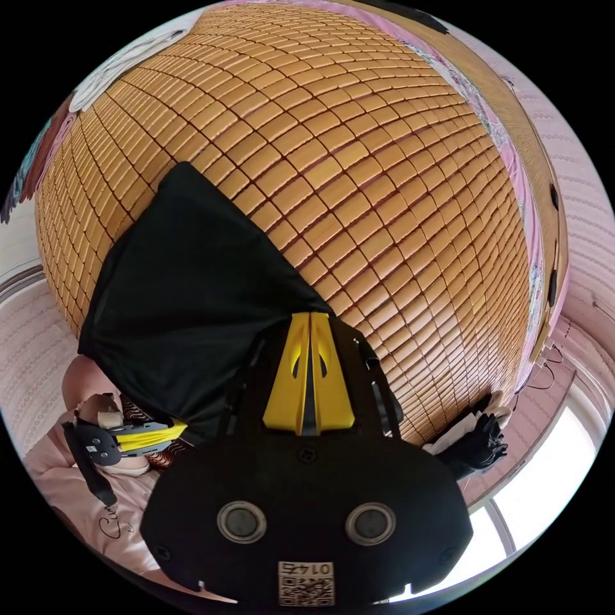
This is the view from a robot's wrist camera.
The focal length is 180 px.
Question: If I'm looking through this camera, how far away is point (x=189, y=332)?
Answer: 17.7 cm

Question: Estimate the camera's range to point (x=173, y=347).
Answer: 18.2 cm

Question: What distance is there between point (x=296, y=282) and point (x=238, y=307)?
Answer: 6.6 cm

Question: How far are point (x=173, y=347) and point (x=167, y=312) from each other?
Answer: 4.5 cm

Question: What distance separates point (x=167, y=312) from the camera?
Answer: 16.9 cm

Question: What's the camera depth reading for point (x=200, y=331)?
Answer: 17.8 cm

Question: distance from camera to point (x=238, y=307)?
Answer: 17.7 cm

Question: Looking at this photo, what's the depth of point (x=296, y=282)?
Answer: 17.9 cm

